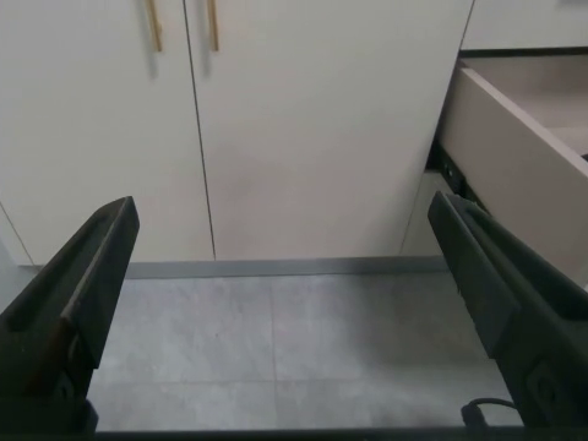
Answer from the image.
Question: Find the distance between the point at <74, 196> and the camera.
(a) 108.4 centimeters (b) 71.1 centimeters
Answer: b

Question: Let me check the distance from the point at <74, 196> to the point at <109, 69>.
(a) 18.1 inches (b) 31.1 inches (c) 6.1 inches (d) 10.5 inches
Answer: d

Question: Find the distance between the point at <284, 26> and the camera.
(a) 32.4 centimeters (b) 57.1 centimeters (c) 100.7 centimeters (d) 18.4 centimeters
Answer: b

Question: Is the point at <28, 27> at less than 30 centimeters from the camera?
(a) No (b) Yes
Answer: a

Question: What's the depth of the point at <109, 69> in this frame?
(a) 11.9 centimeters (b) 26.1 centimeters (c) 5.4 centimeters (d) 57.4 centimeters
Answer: d

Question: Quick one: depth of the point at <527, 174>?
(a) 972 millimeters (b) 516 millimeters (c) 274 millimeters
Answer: b

